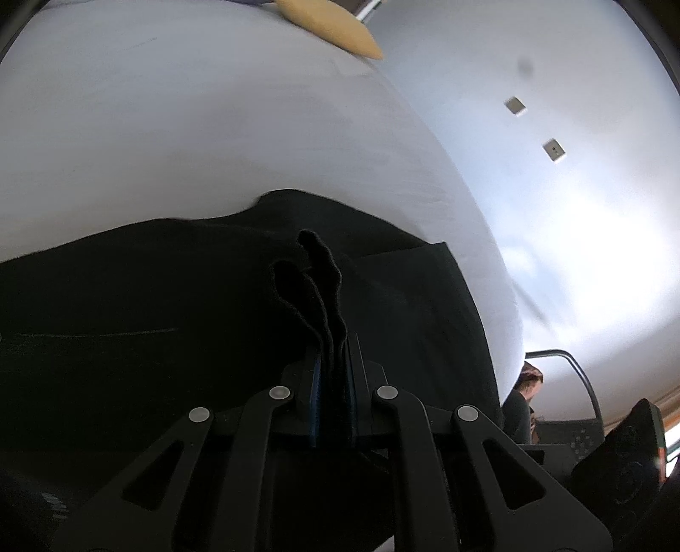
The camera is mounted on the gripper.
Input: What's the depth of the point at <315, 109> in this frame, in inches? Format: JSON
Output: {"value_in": 13.8}
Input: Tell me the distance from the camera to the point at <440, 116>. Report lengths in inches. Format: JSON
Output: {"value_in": 59.6}
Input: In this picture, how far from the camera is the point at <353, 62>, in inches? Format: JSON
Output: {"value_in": 25.2}
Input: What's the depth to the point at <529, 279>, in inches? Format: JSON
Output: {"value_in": 50.0}
